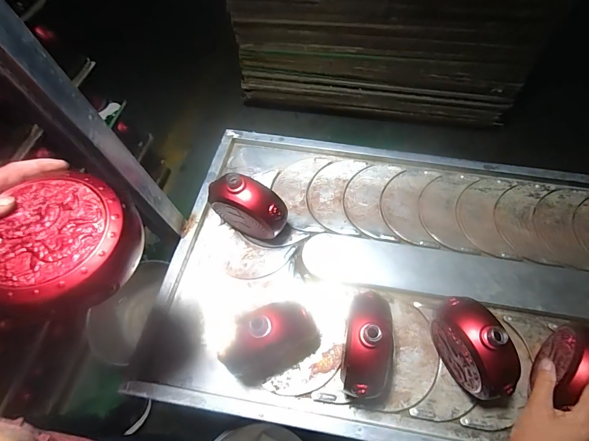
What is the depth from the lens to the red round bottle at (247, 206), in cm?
60.7
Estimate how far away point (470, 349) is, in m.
0.456
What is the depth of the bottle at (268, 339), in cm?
48.9
